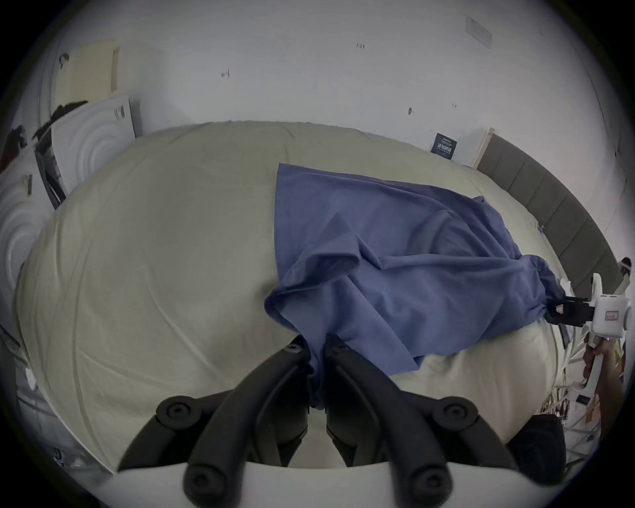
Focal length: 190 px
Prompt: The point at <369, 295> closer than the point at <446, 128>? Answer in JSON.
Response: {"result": true}

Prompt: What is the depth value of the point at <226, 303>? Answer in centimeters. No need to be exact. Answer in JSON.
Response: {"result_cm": 16}

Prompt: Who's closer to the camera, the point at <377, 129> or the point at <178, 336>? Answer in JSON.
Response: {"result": "point at <178, 336>"}

